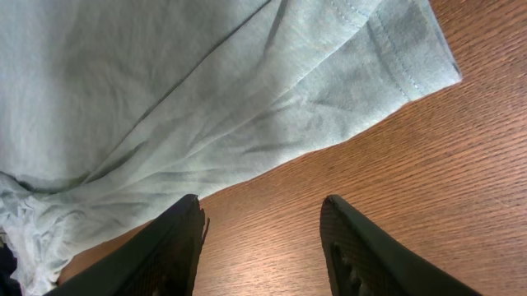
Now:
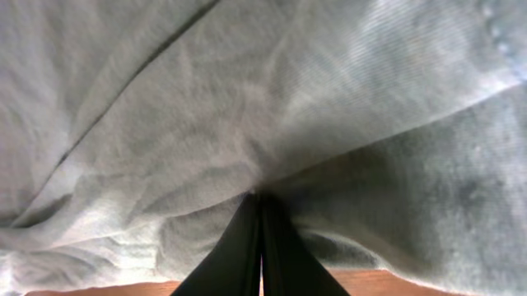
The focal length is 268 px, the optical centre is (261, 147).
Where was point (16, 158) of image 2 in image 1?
[103, 124]
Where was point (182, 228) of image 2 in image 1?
[218, 149]
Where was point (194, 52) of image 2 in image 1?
[234, 36]
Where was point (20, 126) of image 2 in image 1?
[114, 98]
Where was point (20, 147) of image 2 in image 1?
[110, 114]
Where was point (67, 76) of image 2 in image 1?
[158, 58]
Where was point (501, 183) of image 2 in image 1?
[368, 77]
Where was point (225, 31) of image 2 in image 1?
[249, 24]
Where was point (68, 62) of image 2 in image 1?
[161, 50]
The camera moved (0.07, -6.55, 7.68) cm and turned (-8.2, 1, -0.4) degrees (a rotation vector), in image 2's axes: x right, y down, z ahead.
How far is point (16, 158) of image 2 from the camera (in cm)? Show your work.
In image 1: (103, 124)
Lens distortion: small
Without the rotation = (103, 124) rotated by (8.2, -1, 0.4) degrees = (93, 83)
Parallax in x = 93 − 16 = 77 px
Pixels from centre = 93 − 261 = -168 px
Depth = (focal length × move right − pixels from centre × move ahead) ÷ parallax = (268 × 0.07 − (-168) × 7.68) ÷ 77 = (18.76 − (-1290.24)) ÷ 77 = 1309 ÷ 77 = 17.0 cm
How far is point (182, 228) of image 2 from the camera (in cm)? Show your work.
In image 1: (218, 149)
Lens distortion: small
Without the rotation = (218, 149) rotated by (8.2, -1, 0.4) degrees = (213, 110)
Parallax in y = 110 − 228 = -118 px
Pixels from centre = 110 − 147 = -37 px
Depth = (focal length × move down − pixels from centre × move ahead) ÷ parallax = (268 × (-6.55) − (-37) × 7.68) ÷ (-118) = (-1755.4 − (-284.16)) ÷ (-118) = -1471.24 ÷ (-118) = 12.5 cm
